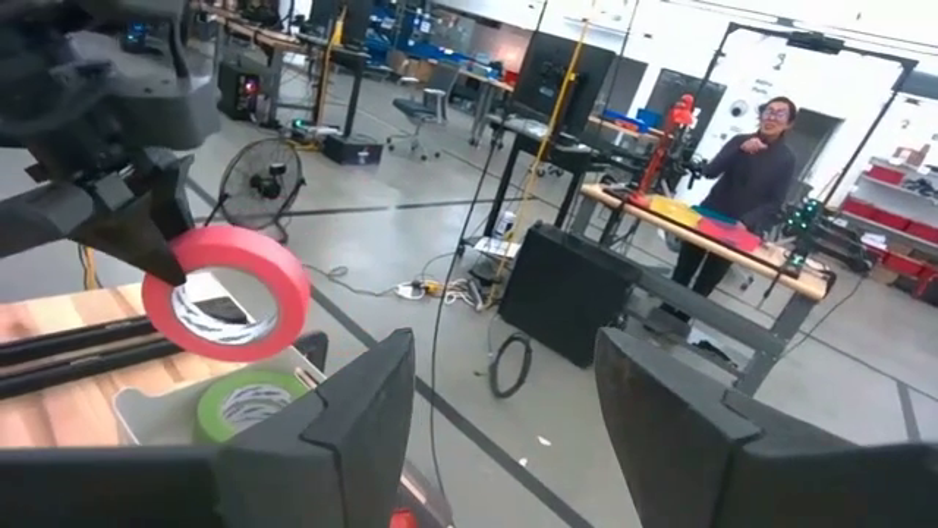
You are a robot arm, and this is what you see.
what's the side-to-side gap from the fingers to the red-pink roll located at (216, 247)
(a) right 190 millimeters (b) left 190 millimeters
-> (b) left 190 millimeters
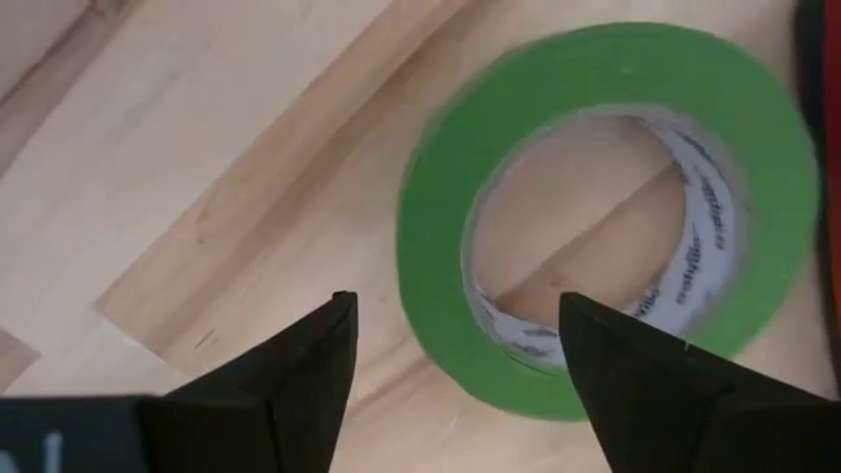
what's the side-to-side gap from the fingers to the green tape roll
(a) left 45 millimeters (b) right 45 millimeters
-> (b) right 45 millimeters
